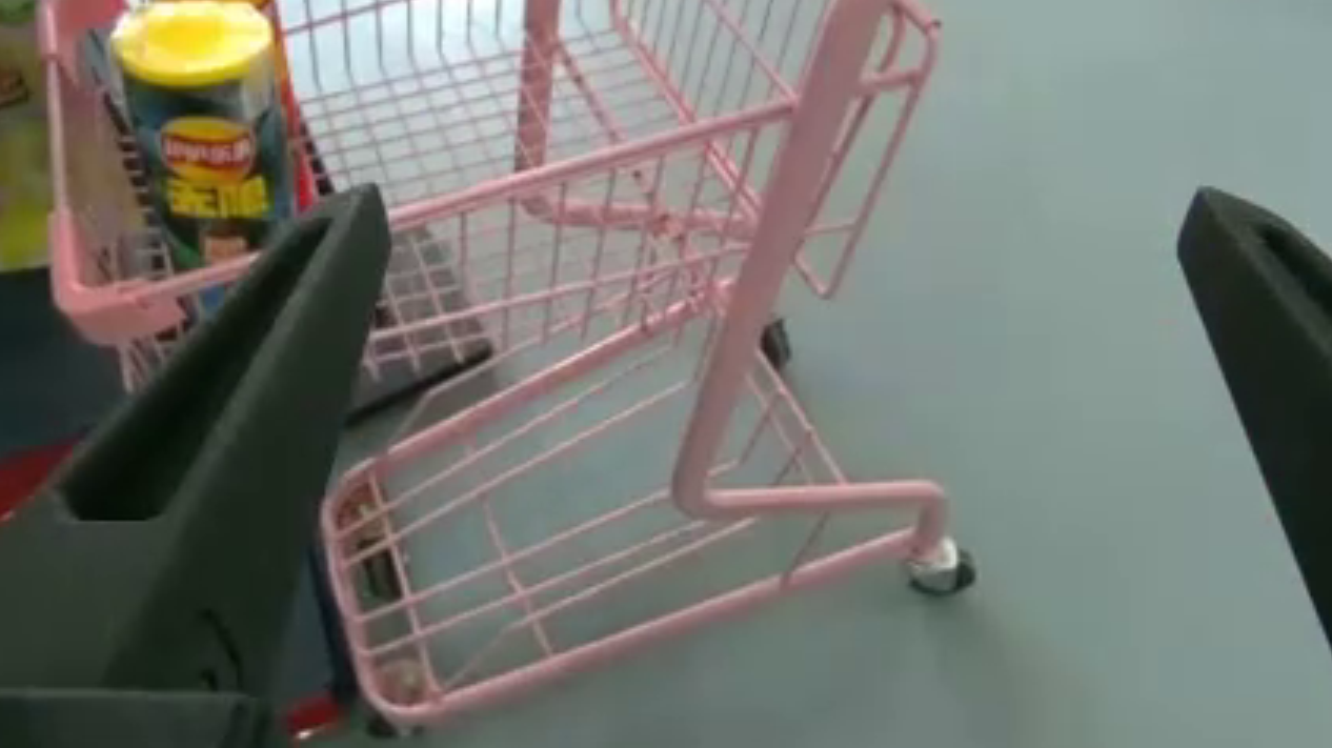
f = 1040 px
A grasp on the yellow lid near [194, 39] requires a jaw opening of about 6.8 cm.
The camera's distance to the yellow lid near [194, 39] comes out to 48.1 cm.
